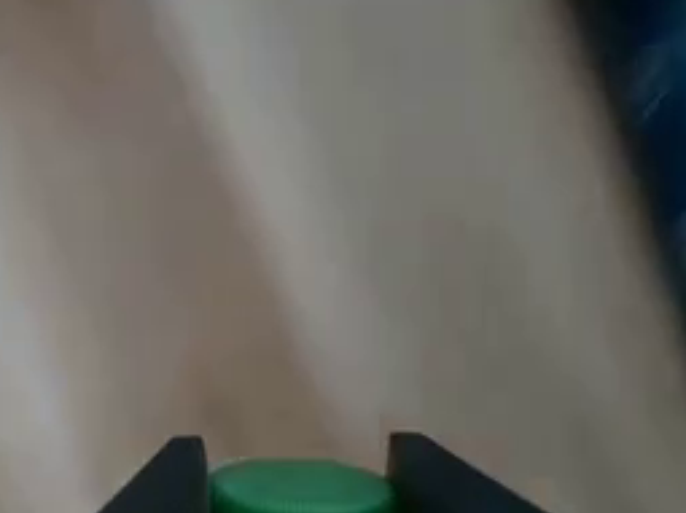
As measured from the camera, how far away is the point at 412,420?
15.1 cm

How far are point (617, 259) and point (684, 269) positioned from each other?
0.036 ft

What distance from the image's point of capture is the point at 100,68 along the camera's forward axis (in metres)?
0.154

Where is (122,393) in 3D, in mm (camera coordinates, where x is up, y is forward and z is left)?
(-23, 145, 38)

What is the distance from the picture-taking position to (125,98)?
6.06 inches

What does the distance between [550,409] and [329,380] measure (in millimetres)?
38

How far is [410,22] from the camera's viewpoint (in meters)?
0.163

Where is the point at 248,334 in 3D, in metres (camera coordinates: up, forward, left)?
(-0.013, 0.149, 0.016)

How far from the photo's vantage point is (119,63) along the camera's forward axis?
0.508 ft

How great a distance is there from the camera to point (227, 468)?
0.099 meters

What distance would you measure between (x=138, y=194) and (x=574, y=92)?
0.079m

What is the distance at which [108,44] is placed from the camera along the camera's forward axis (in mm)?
155

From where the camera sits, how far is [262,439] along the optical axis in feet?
0.482

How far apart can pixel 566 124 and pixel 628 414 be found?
0.052m

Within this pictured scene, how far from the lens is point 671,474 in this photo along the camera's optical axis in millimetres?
155

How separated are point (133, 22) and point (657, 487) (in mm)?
122

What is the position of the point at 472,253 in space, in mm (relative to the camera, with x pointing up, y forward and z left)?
(0, 157, -22)

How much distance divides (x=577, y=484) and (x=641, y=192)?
5.2 cm
